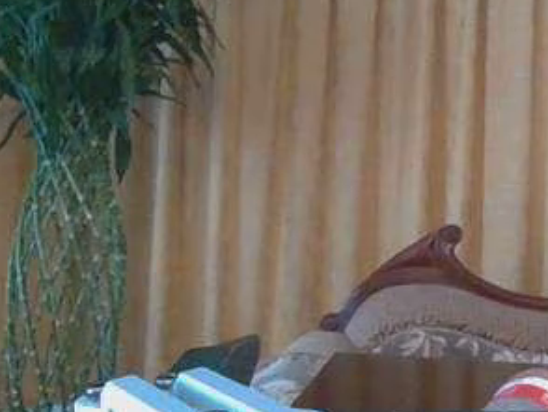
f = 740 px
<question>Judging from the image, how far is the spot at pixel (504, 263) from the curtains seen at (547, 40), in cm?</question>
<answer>77.5</answer>
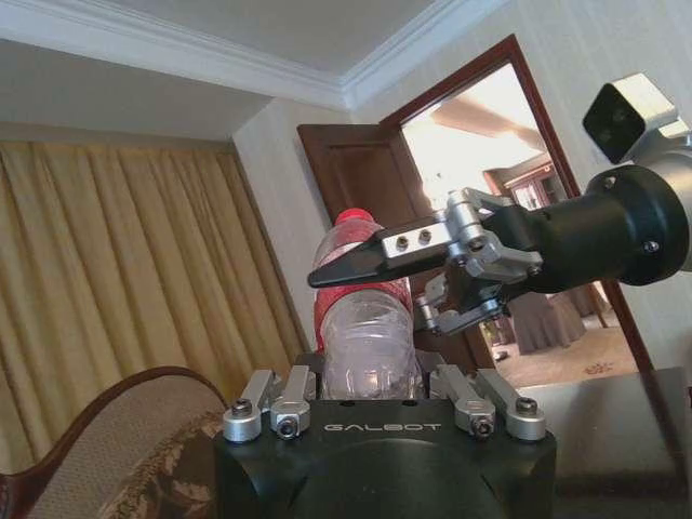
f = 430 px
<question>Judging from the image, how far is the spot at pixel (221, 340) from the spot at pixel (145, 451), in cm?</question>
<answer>114.0</answer>
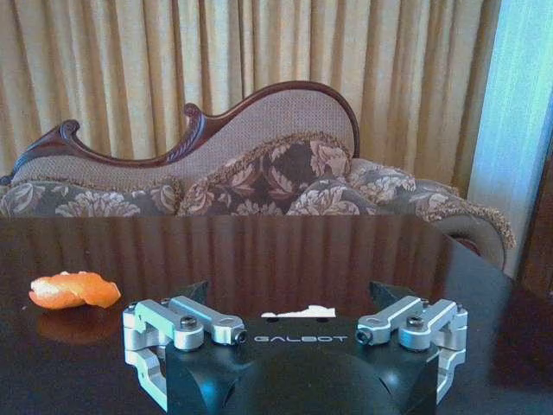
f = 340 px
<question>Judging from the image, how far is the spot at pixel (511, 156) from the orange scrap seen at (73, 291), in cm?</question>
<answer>188.0</answer>
